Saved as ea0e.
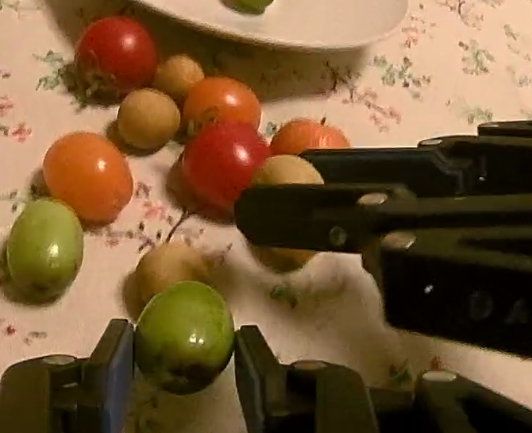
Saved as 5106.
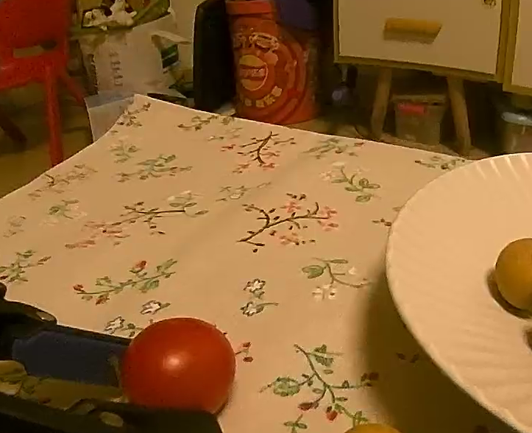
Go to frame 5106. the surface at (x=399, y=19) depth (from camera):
110.7 centimeters
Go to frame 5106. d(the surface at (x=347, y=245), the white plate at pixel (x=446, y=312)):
10.0 centimeters
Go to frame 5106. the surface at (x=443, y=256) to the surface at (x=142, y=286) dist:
14.1 centimeters
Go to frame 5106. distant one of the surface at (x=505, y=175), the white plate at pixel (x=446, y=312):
the surface at (x=505, y=175)
